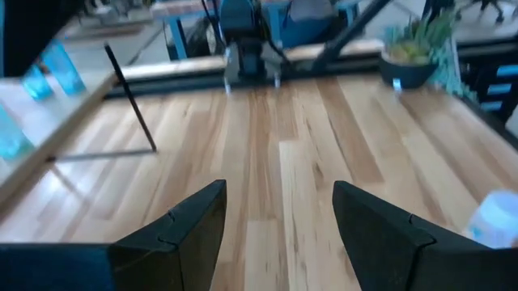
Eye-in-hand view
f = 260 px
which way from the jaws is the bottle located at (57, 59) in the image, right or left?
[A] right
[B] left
[B]
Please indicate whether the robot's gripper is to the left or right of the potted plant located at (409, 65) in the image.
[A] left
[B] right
[A]
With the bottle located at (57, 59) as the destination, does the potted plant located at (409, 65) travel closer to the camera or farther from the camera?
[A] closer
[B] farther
[A]
